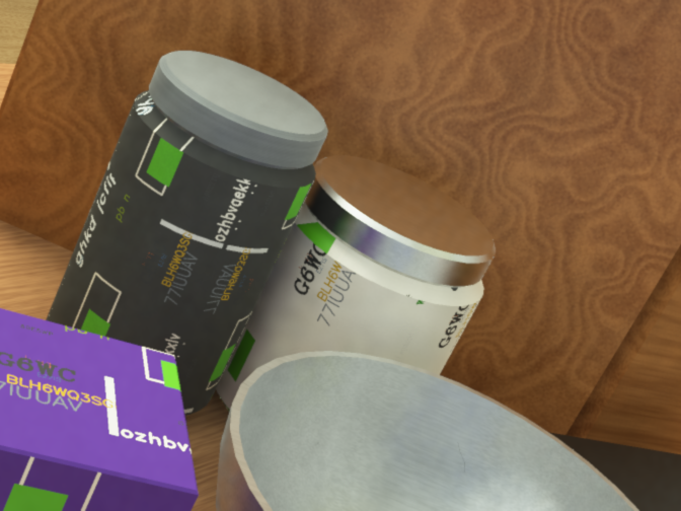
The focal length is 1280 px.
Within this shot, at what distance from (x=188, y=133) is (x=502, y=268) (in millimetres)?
194

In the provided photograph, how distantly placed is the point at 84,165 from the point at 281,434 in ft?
0.632

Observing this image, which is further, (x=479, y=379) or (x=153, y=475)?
(x=479, y=379)

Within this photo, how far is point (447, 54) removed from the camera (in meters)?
0.561

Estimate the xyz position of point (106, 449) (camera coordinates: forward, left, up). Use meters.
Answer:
(0.331, 0.060, -0.050)

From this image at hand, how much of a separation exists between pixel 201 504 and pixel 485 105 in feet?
0.712

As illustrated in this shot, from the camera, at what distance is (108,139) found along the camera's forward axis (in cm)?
58.6

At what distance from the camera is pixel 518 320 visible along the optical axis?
0.605m

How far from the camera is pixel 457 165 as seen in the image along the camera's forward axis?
580mm

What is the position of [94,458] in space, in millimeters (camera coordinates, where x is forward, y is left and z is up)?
(325, 62, -51)

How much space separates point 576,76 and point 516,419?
0.529 feet

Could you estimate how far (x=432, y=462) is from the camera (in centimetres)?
49.6

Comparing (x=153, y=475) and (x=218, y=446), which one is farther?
(x=218, y=446)

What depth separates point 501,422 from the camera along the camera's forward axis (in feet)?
1.618

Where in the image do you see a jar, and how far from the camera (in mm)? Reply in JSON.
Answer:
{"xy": [193, 215], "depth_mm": 466}

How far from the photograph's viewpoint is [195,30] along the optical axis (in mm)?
565

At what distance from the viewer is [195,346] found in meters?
0.492

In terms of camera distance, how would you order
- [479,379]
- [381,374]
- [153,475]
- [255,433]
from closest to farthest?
[153,475] < [255,433] < [381,374] < [479,379]
